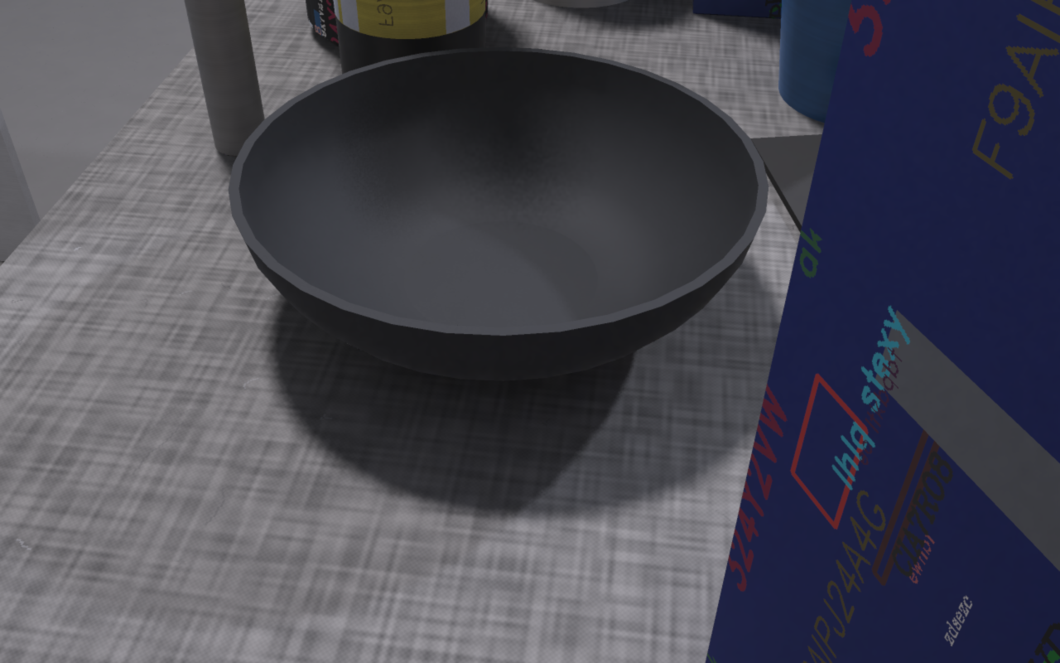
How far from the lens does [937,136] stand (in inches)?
4.60

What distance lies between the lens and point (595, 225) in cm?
35.8

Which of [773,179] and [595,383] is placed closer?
[595,383]

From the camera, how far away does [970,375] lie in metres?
0.121

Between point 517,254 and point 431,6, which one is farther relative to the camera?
point 431,6

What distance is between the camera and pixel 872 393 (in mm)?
140

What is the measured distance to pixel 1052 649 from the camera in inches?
4.68

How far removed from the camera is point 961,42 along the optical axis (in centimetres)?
11.0

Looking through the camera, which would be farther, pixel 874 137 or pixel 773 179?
pixel 773 179

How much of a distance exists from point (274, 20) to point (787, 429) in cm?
40.6

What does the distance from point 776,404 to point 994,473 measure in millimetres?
47

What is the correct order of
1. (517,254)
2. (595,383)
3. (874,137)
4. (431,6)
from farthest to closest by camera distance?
(431,6)
(517,254)
(595,383)
(874,137)

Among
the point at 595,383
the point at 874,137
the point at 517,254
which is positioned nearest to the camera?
the point at 874,137

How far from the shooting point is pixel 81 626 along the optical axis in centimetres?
23.9

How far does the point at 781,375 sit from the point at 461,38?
0.274m

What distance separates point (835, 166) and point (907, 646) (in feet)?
0.226

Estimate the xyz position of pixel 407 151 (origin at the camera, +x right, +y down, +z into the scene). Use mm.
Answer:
(-44, -64, 367)

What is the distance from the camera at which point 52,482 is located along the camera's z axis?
0.893 feet

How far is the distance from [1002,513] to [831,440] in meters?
0.033

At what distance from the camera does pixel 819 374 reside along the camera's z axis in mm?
151

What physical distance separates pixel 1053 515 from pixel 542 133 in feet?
0.922

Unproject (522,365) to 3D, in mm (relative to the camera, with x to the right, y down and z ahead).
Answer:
(-2, 9, 261)

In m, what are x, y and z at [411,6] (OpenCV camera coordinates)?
(-0.044, -0.120, 0.381)
